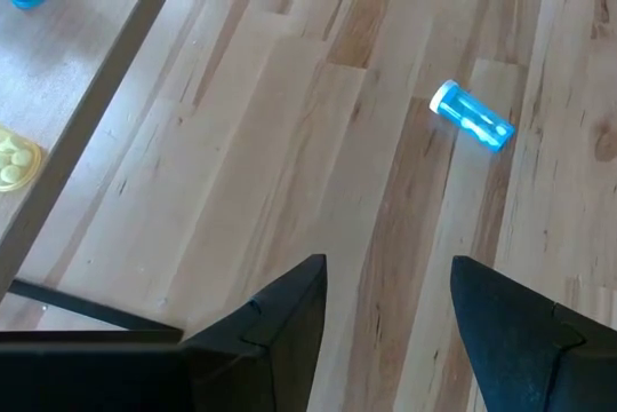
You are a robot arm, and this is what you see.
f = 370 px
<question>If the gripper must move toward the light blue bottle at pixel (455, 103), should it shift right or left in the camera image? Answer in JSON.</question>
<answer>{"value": "right"}</answer>
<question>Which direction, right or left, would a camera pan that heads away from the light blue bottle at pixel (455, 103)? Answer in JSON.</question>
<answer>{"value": "left"}</answer>
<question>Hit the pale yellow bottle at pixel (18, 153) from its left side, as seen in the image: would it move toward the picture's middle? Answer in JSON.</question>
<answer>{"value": "yes"}</answer>
